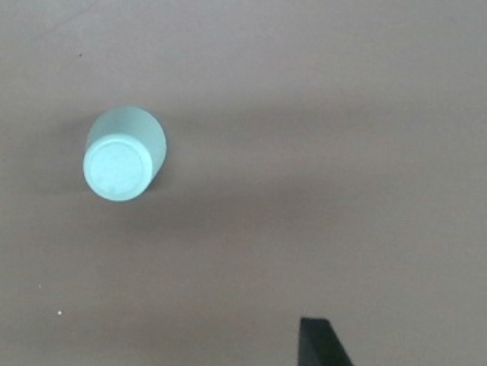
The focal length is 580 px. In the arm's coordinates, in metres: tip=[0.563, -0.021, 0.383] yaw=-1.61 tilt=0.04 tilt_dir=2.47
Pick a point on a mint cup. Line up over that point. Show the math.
Mint cup: pixel (126, 154)
Spot straight below the gripper: (165, 123)
Gap right in the image ≈ -0.028 m
Gap up in the image ≈ -0.009 m
Image right, in the arm's axes = (cos(yaw), sin(yaw)) = (cos(-1.61), sin(-1.61)) = (-0.039, -0.999)
Image up, in the arm's axes = (-sin(yaw), cos(yaw)) = (0.999, -0.039)
Move = gap right · image right + gap up · image up = -0.028 · (-0.039, -0.999) + (-0.009) · (0.999, -0.039) = (-0.008, 0.028) m
Target = tip + move = (0.563, -0.021) + (-0.008, 0.028) = (0.555, 0.007) m
Distance to move = √((-0.008)² + 0.028²) = 0.029 m
Already lined up (within 0.02 m)? 0.029 ≥ 0.02, so no
